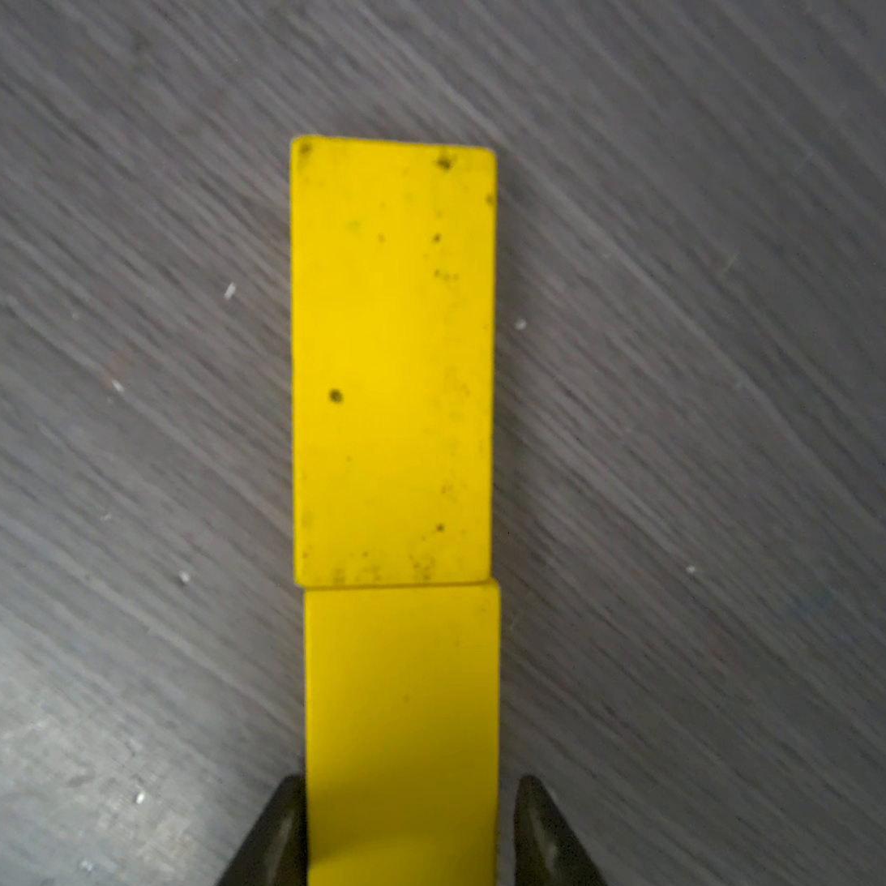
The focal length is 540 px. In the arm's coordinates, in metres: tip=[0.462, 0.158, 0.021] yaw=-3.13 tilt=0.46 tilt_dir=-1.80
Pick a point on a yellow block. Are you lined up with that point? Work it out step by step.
Yellow block: pixel (392, 207)
Going straight down, the gripper lands at: (429, 800)
Error right in the picture ~ -0.008 m
Error up in the picture ~ 0.088 m
Picture right, in the arm's axes = (cos(yaw), sin(yaw)) = (cos(-3.13), sin(-3.13)) = (-1.000, -0.012)
Picture up, in the arm's axes = (-sin(yaw), cos(yaw)) = (0.012, -1.000)
Move = error right * picture right + error up * picture up = -0.008 * (-1.000, -0.012) + 0.088 * (0.012, -1.000) = (0.009, -0.088) m
New position = tip + move = (0.462, 0.158) + (0.009, -0.088) = (0.471, 0.070) m
Distance to move = sqrt(0.009**2 + (-0.088)**2) = 0.088 m
Lined up (within 0.02 m)? 0.088 >= 0.02, so no
